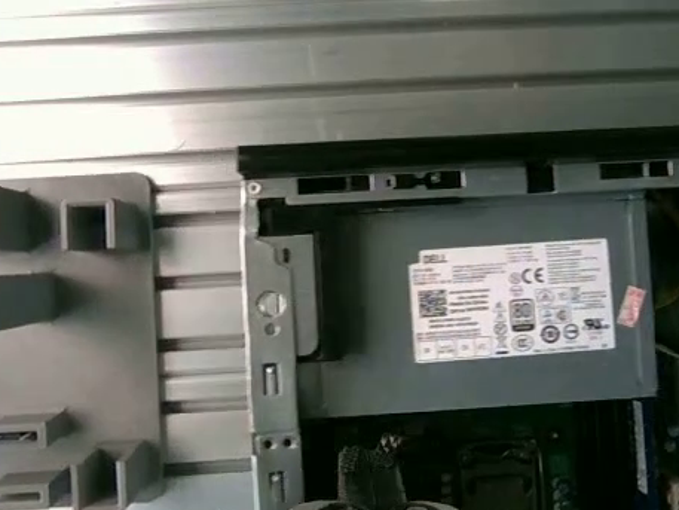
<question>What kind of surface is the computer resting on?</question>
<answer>It is resting on a silvery metal surface with long parallel grooves.</answer>
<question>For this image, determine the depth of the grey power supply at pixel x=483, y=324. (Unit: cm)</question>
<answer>22.5</answer>
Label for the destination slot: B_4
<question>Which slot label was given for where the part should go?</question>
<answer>The given slot label is B_4.</answer>
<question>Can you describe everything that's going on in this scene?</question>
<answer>An opened Dell desktop computer lies on a ribbed metallic surface, with its grey power supply and part of a green circuit board showing. To the left is a grey fixture with several raised holders and slots. The tips of a gripper with dark, textured pads reach in from the bottom edge.</answer>
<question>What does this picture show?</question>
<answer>It shows the inside of an opened desktop computer, with a labelled grey power supply, next to a grey holder on a metal surface.</answer>
